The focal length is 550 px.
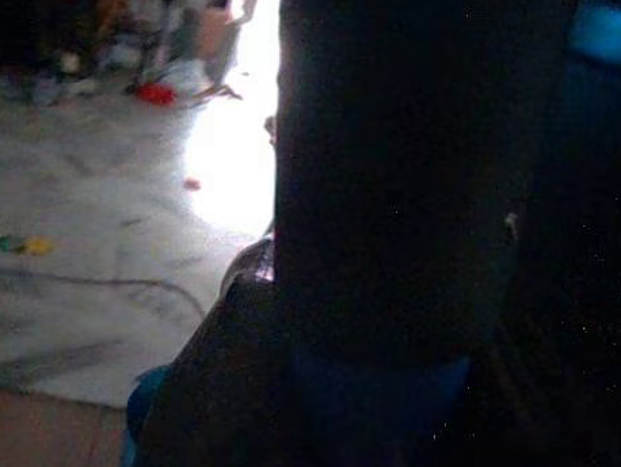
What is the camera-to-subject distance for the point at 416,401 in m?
0.062

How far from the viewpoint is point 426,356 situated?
60 millimetres

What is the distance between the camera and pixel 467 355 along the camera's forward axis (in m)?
0.061

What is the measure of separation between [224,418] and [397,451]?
0.070 feet

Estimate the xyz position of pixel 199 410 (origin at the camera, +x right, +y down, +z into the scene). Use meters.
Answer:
(-0.012, 0.019, 0.059)

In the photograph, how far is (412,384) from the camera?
0.061 meters

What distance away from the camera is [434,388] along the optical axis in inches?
2.43

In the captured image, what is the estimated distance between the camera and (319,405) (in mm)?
62

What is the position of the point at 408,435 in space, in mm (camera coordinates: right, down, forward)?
(11, 23, 64)

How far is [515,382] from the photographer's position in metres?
0.064

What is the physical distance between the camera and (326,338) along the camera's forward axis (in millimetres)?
59

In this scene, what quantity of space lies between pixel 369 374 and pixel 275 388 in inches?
0.42

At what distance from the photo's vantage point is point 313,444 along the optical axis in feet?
0.209

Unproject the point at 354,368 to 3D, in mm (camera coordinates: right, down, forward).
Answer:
(5, 14, 60)
